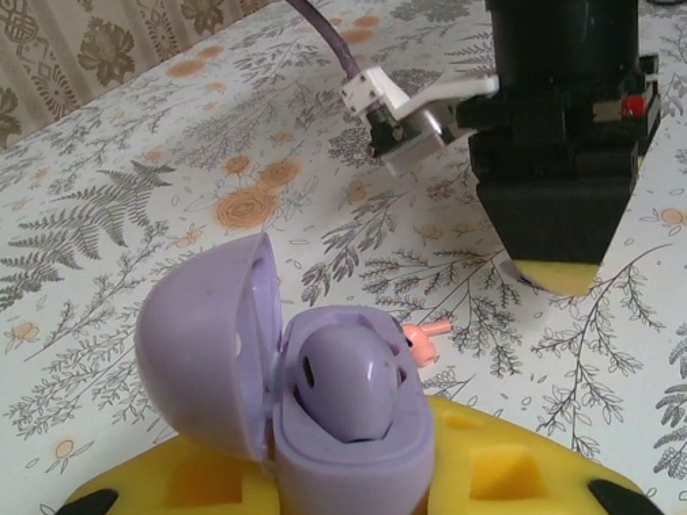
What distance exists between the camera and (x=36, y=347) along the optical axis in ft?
0.987

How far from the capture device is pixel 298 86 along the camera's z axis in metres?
0.487

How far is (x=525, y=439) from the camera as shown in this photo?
72mm

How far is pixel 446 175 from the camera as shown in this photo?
14.27 inches

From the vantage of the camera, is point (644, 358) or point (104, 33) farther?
point (104, 33)

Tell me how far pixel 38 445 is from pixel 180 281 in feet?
0.794

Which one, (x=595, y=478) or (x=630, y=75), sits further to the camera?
(x=630, y=75)

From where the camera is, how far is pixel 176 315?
62 mm

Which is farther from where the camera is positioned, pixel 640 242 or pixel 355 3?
pixel 355 3

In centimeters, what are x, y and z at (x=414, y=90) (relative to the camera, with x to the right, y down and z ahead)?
(6.1, -14.5, 45.4)

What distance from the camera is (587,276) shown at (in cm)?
22.6

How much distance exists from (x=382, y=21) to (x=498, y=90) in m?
0.400

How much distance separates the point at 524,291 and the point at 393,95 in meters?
0.124

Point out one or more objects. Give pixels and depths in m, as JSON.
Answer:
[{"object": "seated purple earbud", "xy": [344, 394], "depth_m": 0.062}]

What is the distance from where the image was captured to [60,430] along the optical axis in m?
0.260

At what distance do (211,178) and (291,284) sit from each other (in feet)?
0.446

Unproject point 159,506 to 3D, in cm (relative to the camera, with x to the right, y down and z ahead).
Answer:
(-2.1, 2.9, 6.3)

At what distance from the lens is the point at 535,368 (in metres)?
0.250
